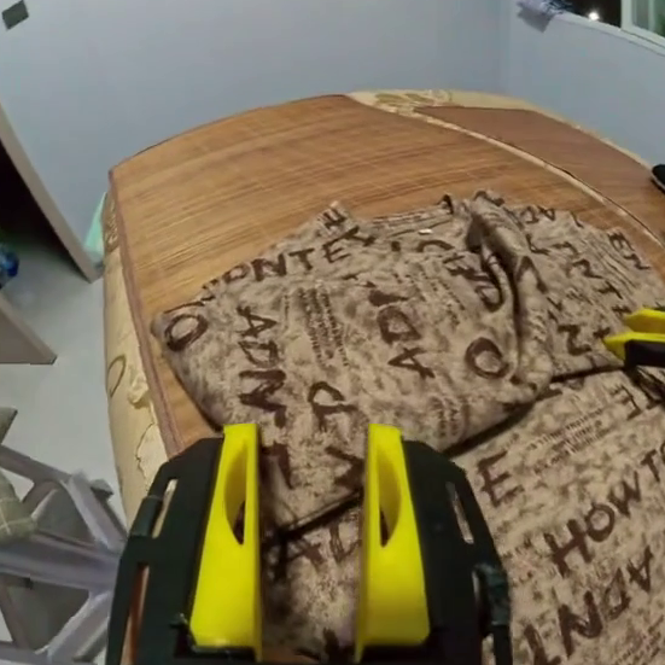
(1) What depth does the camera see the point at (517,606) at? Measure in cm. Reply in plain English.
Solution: I'd say 14.5 centimeters.
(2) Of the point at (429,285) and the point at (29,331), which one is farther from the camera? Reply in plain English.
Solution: I think the point at (29,331).
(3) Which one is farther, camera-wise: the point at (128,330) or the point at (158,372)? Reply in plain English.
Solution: That would be the point at (128,330).
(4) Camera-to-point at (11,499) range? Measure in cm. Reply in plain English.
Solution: The point at (11,499) sits about 32.2 centimeters away.
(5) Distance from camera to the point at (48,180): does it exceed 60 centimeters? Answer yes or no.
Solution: yes
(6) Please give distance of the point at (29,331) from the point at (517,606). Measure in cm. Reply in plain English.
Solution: roughly 174.6 centimeters
